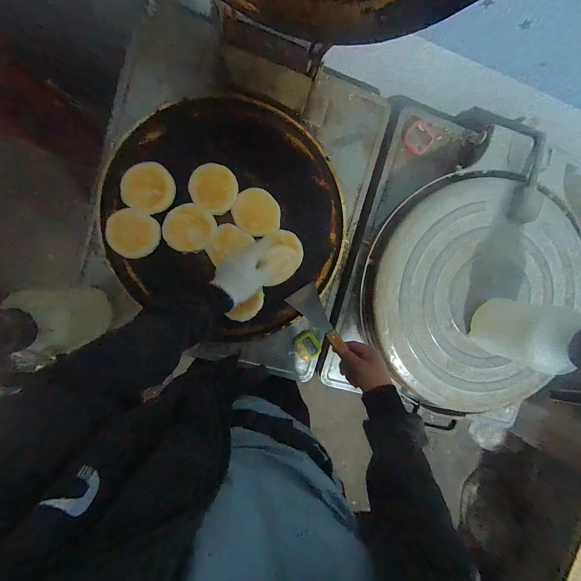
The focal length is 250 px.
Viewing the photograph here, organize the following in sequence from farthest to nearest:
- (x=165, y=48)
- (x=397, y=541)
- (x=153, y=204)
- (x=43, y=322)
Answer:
(x=165, y=48) > (x=153, y=204) > (x=43, y=322) > (x=397, y=541)

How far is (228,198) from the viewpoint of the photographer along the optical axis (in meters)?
0.568

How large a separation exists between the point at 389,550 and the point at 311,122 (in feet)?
2.779

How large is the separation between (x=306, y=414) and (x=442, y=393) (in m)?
0.395

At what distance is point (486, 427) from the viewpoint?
149.4cm

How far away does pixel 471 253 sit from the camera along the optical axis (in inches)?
23.22

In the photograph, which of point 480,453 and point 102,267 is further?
point 480,453

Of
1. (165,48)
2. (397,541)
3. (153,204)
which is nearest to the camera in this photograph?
(397,541)

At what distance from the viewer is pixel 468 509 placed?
163.4 cm

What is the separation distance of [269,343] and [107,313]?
37.1cm

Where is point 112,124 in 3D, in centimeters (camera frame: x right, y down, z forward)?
(-42.0, -39.1, 58.2)

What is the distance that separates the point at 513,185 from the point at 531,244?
0.153m

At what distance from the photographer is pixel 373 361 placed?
1.547 feet

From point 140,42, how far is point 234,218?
18.11 inches

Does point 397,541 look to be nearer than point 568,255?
Yes

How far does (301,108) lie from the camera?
23.87 inches

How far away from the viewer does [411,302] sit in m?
0.585

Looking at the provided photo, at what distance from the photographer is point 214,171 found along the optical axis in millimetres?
551

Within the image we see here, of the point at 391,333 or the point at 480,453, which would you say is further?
the point at 480,453

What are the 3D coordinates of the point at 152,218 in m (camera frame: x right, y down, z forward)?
(-0.305, -0.160, 0.545)

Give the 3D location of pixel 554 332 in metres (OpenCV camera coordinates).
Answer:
(0.474, 0.076, 0.443)

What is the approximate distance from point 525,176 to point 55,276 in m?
1.271

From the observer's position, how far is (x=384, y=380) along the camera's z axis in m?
0.457
